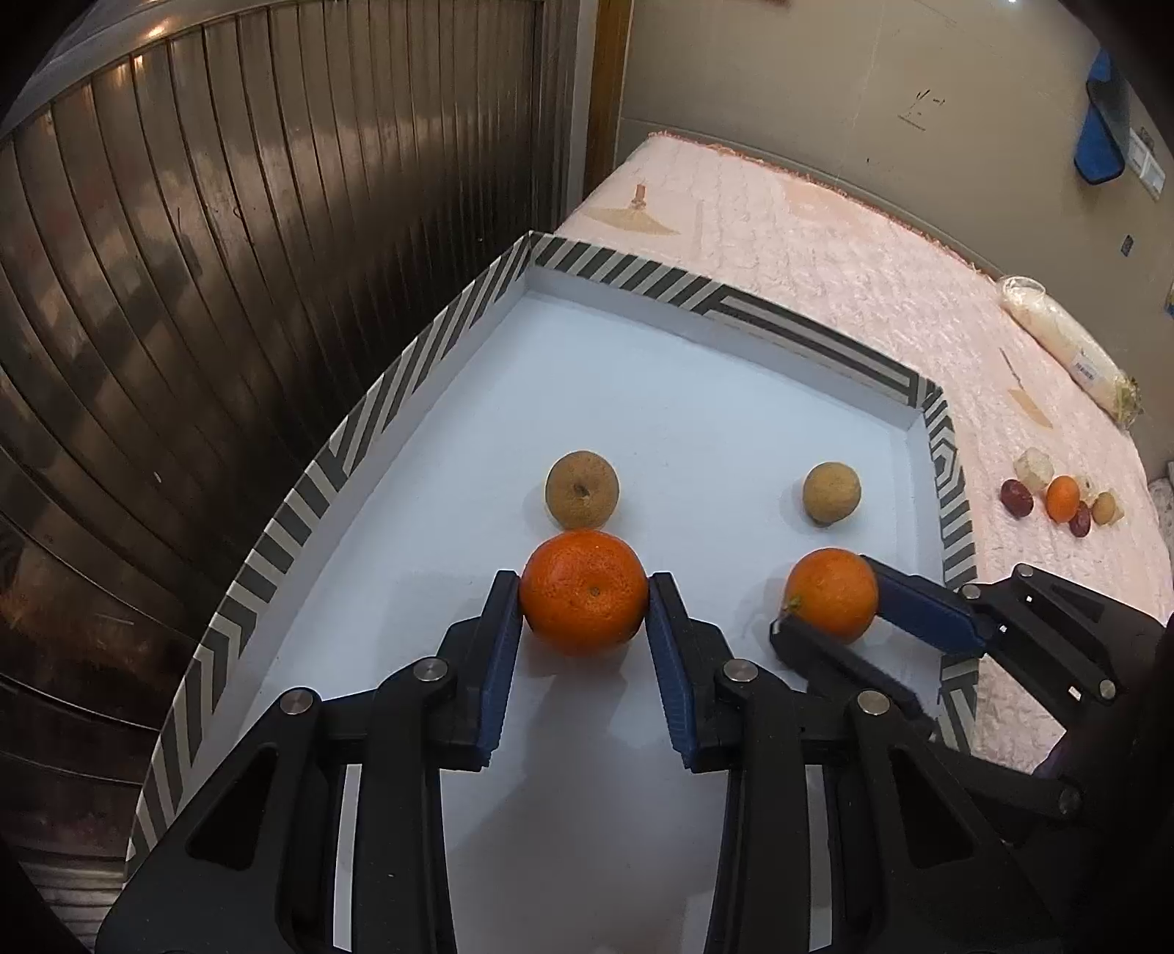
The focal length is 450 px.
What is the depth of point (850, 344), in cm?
17.7
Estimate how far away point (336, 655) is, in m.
0.120
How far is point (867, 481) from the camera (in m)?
0.174
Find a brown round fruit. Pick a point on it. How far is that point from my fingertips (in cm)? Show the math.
Where the fingertips would meet: at (579, 597), depth ≈ 13.1 cm
Brown round fruit: at (580, 481), depth ≈ 13.7 cm
Ahead = object depth - fingertip depth = 13.7 - 13.1 = 0.6 cm
Right of the fingertips ≈ 0.0 cm
Down from the fingertips ≈ -3.4 cm
Total distance = sqrt(ahead^2 + right^2 + down^2) = sqrt(0.6^2 + 0.0^2 + (-3.4)^2) = 3.5 cm
